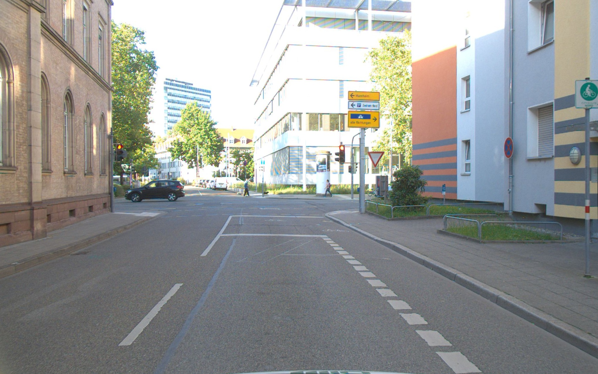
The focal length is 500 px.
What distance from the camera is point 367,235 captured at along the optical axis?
50.1 ft

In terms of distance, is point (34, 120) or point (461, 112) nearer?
point (34, 120)

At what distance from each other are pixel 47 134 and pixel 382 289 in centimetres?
1254

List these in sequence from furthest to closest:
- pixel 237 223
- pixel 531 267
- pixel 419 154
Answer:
pixel 419 154 > pixel 237 223 > pixel 531 267

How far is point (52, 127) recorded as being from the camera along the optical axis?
1599 cm

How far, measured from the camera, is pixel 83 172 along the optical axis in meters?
19.9

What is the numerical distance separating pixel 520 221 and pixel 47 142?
1441 centimetres

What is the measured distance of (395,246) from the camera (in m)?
12.3

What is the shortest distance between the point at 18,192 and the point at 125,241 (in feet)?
10.0

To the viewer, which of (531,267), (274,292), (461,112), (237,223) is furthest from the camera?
(461,112)

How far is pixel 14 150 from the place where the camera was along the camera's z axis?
12.5 m

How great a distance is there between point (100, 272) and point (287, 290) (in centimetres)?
397

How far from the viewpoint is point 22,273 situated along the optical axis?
31.0 feet

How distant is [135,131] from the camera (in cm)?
4753

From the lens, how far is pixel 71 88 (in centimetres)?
1821

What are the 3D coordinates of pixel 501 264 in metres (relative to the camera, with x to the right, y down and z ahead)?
(3.49, 1.35, 8.85)

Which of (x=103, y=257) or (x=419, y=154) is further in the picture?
(x=419, y=154)

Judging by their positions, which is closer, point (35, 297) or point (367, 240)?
point (35, 297)

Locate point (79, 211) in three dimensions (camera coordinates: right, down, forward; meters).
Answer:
(-8.43, 0.98, 18.91)

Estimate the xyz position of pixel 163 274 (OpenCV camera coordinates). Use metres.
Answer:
(-2.38, 1.46, 8.52)

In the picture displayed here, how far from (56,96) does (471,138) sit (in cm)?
1688

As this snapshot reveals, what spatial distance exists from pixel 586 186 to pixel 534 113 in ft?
10.1

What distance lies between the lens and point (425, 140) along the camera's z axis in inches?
1086
